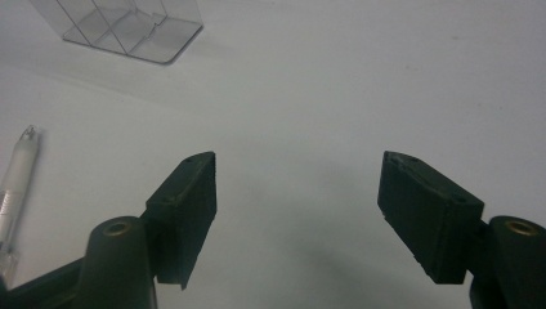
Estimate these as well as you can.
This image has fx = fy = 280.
depth from camera for the pen at pixel [14, 187]
[cm]
~16.9 centimetres.

Farther one, the point at [411, 242] or the point at [74, 215]?
The point at [74, 215].

Along the optical axis, what's the offset from the point at [379, 259] to the point at [47, 216] in cm?
~2.9 centimetres.

